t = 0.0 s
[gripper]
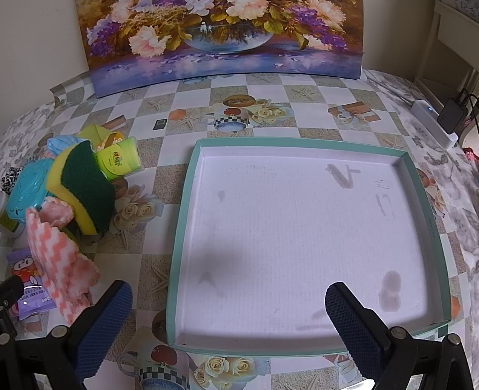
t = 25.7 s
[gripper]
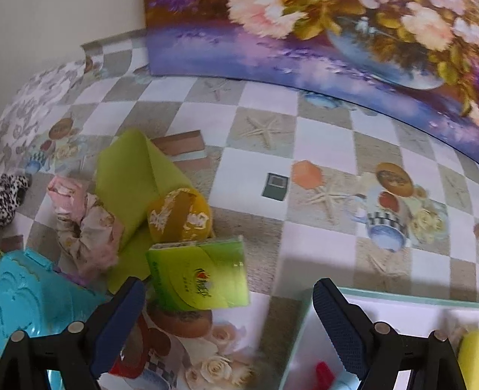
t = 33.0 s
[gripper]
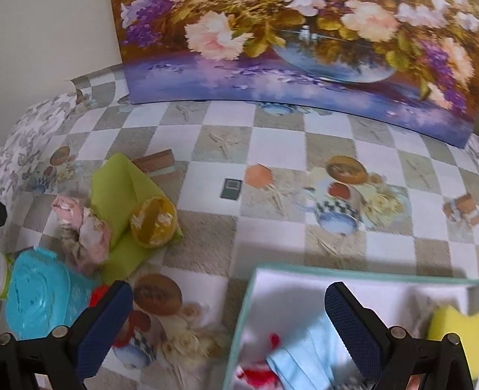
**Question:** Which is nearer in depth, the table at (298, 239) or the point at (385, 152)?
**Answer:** The table at (298, 239).

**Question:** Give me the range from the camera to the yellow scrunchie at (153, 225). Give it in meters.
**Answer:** 0.204 m.

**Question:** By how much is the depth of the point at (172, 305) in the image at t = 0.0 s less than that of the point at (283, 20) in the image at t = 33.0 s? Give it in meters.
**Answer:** 0.045 m.

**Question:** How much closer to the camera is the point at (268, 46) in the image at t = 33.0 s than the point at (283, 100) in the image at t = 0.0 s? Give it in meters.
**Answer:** 0.112 m.

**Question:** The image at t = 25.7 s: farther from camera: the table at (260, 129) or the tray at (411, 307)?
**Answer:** The table.

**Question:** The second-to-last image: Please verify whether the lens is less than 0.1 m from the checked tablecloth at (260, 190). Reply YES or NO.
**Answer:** NO.

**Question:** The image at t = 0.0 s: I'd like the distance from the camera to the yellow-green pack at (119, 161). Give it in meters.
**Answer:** 0.271 m.

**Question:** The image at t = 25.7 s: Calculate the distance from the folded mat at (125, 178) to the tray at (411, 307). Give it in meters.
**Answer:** 0.290 m.

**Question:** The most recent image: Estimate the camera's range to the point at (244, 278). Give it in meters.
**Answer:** 0.198 m.

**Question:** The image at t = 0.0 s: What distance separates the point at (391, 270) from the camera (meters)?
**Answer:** 0.204 m.

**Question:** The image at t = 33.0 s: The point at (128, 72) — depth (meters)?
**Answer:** 0.297 m.

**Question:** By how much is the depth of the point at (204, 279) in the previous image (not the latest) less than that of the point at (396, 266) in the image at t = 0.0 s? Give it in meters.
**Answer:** 0.069 m.

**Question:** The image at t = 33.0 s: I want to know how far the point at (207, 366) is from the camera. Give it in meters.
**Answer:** 0.158 m.

